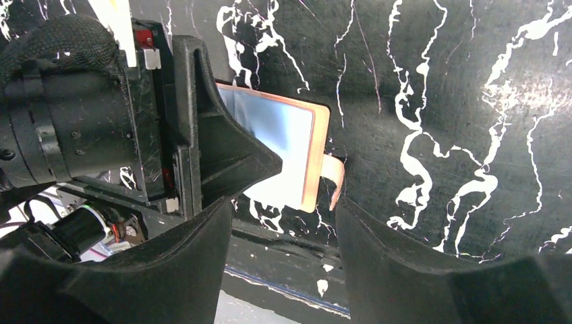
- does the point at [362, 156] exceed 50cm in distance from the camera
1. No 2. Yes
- 1
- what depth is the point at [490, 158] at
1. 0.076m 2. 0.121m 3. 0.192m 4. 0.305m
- 3
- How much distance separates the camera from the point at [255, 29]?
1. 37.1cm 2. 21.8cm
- 2
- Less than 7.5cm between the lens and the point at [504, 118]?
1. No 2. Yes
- 1
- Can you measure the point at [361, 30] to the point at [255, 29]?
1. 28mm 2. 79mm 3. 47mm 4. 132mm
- 2
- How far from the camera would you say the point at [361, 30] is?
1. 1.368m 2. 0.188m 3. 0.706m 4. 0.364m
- 2
